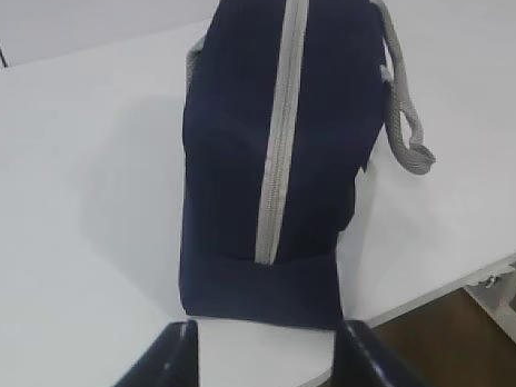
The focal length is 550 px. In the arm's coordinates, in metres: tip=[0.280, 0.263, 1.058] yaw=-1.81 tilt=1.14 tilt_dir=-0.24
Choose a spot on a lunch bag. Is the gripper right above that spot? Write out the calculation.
Lunch bag: at (278, 168)
Going straight down, the gripper lands: below the image
Gap right in the image ≈ 0.009 m
Gap up in the image ≈ 0.195 m
Image right, in the arm's axes = (cos(yaw), sin(yaw)) = (cos(-1.81), sin(-1.81)) = (-0.237, -0.972)
Image up, in the arm's axes = (-sin(yaw), cos(yaw)) = (0.972, -0.237)
Move = gap right × image right + gap up × image up = 0.009 × (-0.237, -0.972) + 0.195 × (0.972, -0.237) = (0.187, -0.055) m
Target = tip + move = (0.280, 0.263) + (0.187, -0.055) = (0.467, 0.208) m
Distance to move = √(0.187² + (-0.055)²) = 0.195 m
Lined up (within 0.02 m)? 0.195 ≥ 0.02, so no
